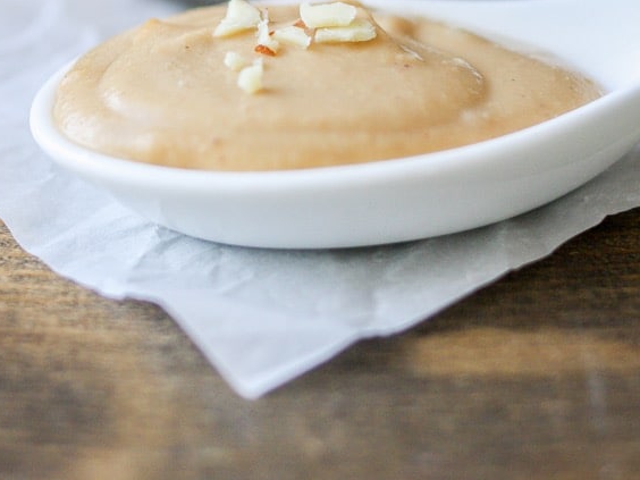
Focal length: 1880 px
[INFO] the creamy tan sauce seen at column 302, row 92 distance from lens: 0.183 metres
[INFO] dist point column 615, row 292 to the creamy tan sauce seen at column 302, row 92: 0.036 metres
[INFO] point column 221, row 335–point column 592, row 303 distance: 0.036 metres
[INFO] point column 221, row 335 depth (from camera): 0.173 metres
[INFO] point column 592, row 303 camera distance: 0.181 metres
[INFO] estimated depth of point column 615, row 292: 0.183 metres
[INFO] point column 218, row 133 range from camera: 0.179 metres
